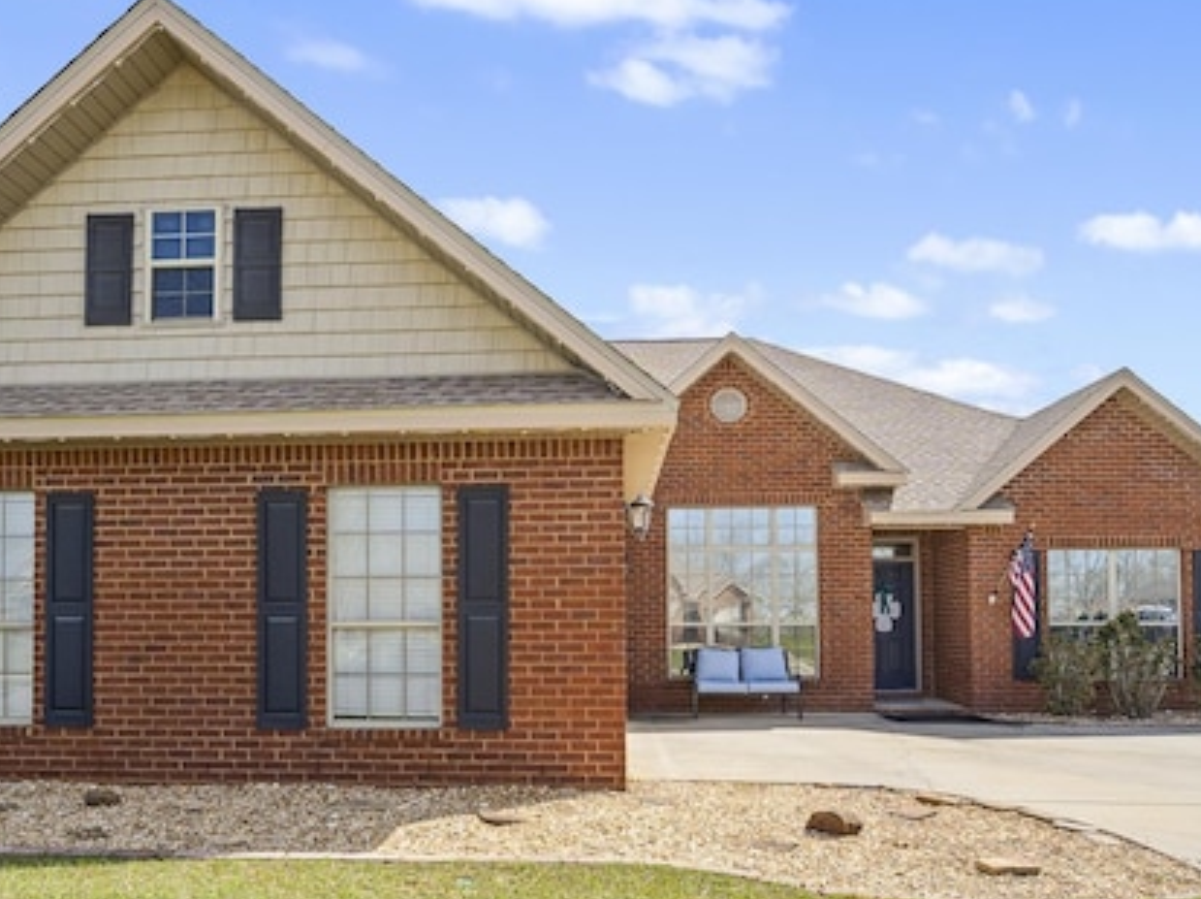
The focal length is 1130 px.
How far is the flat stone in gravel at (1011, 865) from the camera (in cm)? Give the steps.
Edge pixels: (974, 866), (1041, 869)
Real size ≈ 41.0 cm
Size in the image = √((1041 − 974)² + (869 − 866)²) = 67 px
Depth = focal length × real size / size in the image = 1130 × 41.0 / 67 = 691.5 cm
